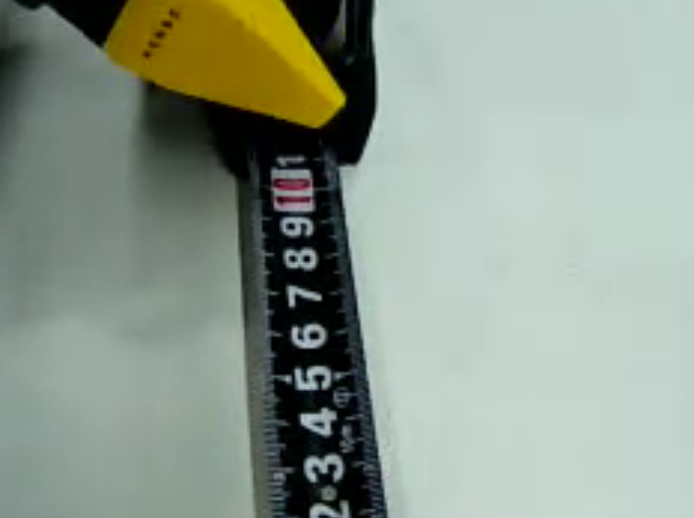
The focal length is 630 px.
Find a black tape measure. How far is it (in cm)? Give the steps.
Position in the image: (320, 477)
Edge pixels: (256, 387), (365, 372)
Size in the image = sqrt((365 - 256)^2 + (387 - 372)^2) = 110 px
Real size ≈ 2.3 cm
Distance = focal length * real size / size in the image = 630 * 2.3 / 110 = 13.2 cm
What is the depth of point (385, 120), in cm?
18.2
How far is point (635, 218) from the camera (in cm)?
16.5
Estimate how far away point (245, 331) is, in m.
0.152
